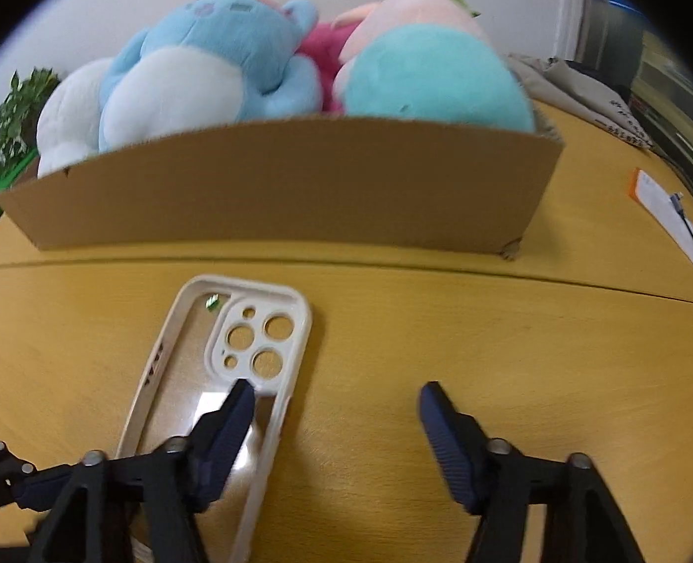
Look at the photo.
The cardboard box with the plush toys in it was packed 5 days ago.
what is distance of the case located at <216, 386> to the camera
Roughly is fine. roughly 126 mm
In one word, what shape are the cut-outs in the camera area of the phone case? Round
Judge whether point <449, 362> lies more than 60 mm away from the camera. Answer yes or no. yes
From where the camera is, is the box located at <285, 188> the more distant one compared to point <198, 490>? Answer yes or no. yes
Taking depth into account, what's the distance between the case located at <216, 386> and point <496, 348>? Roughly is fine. roughly 135 mm
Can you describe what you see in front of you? I see a yellowish wooden surface with a pale-rimmed, see-through phone case lying on it, partly behind one of my dark gripper fingers. Behind it is a long cardboard box filled with soft plush toys in light blue, white, pink and turquoise. There is a green plant at the left edge, and some grey fabric and a clipboard-like item on the right.
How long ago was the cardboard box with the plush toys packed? 5 days ago
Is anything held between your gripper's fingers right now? No, my gripper is open and there is nothing held between its fingers.
